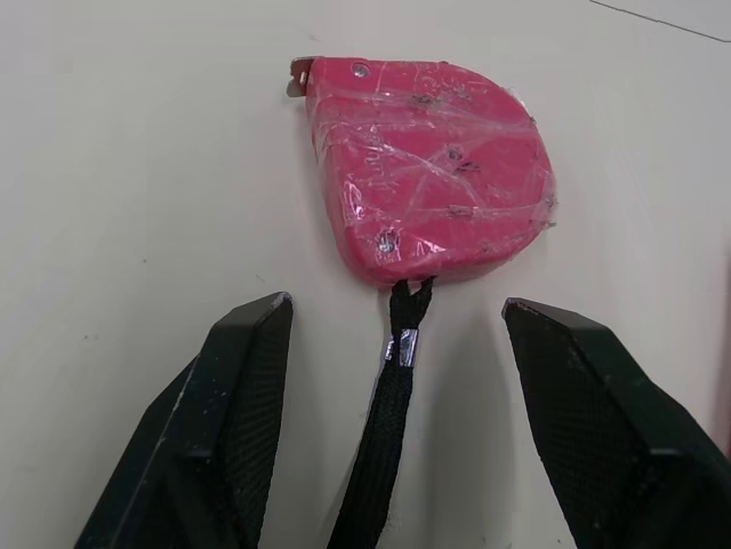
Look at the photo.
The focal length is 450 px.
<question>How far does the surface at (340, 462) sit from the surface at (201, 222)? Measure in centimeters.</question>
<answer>6.6</answer>
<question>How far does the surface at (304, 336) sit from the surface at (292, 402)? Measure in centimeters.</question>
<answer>1.5</answer>
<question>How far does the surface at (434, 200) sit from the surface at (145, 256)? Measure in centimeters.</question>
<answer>7.0</answer>
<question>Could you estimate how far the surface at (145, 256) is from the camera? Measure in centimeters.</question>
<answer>10.5</answer>
